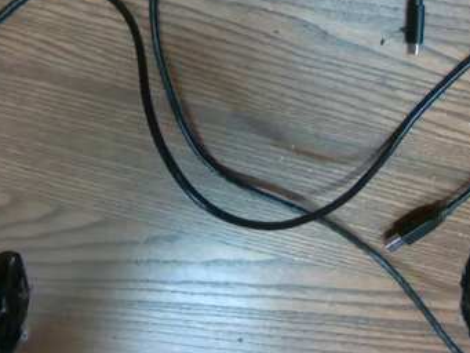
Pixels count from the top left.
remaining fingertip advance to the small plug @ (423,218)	17 centimeters
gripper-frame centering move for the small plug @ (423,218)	right: 12 centimeters / down: 12 centimeters
